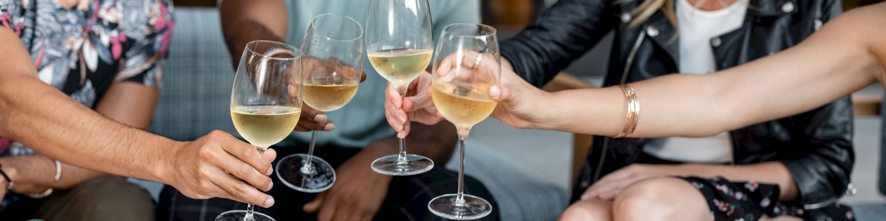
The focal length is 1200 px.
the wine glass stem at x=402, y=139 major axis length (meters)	0.09
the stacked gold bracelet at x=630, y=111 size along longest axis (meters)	0.06
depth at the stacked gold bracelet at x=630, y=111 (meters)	1.48
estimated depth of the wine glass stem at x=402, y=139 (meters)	1.41
